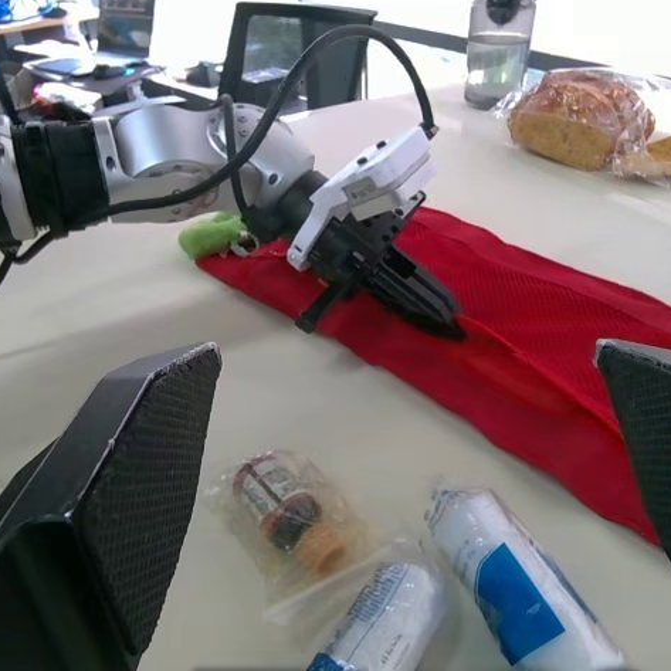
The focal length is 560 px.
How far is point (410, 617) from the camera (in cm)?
20.8
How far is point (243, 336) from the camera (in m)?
0.380
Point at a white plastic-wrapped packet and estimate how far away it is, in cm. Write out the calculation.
Location: (542, 627)
Endpoints: (483, 614), (552, 563)
Span in the image = sqrt((552 - 483)^2 + (614 - 563)^2) = 86 px
Actual span ≈ 3.3 cm
Depth = focal length * actual span / span in the image = 560 * 3.3 / 86 = 21.5 cm
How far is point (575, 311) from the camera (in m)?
0.370
